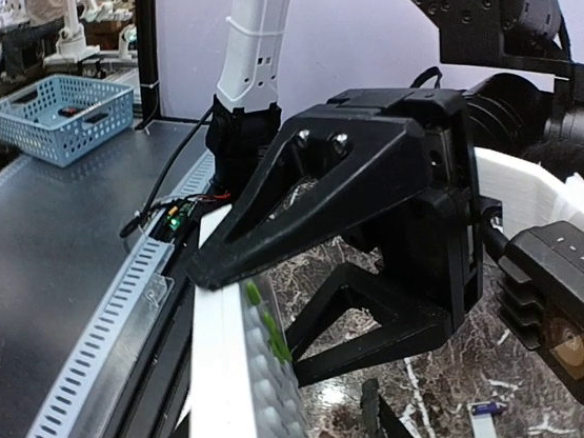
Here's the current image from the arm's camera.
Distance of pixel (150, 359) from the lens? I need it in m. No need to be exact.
Its depth is about 0.31 meters.

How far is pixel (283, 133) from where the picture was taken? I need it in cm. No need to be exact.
Looks like 14 centimeters.

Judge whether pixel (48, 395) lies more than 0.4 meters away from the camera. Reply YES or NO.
NO

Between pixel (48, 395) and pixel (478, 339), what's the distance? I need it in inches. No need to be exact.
roughly 18 inches

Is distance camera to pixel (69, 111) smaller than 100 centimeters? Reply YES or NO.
YES

